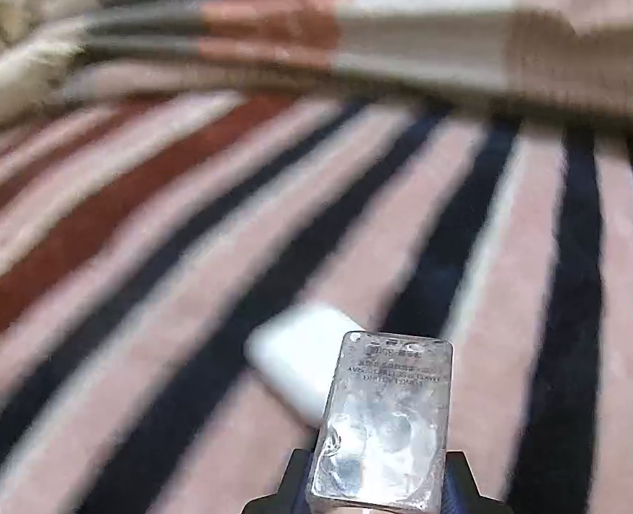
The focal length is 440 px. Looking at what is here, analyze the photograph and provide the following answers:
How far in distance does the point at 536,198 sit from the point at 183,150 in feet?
0.903

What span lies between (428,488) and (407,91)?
408 mm

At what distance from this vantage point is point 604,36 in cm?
29.6

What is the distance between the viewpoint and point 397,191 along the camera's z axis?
0.942 feet

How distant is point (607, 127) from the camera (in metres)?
0.385

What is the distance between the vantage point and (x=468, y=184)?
0.293 metres

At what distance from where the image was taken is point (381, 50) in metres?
0.395

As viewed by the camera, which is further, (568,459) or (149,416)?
(149,416)

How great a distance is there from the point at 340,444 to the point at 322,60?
0.400 metres

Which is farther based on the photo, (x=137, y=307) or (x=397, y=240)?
(x=397, y=240)

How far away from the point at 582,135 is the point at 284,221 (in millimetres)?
321

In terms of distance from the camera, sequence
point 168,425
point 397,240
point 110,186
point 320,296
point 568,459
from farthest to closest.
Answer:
1. point 110,186
2. point 397,240
3. point 320,296
4. point 168,425
5. point 568,459

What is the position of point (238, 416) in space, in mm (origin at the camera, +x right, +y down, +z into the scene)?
(-32, 61, 164)

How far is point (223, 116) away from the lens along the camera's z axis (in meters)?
0.411

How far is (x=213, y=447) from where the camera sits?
0.504 ft

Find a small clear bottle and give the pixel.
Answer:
[387, 422]

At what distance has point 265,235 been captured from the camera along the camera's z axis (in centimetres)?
25.4

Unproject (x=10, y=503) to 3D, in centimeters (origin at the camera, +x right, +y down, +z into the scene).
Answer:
(-13.4, 9.1, 13.2)
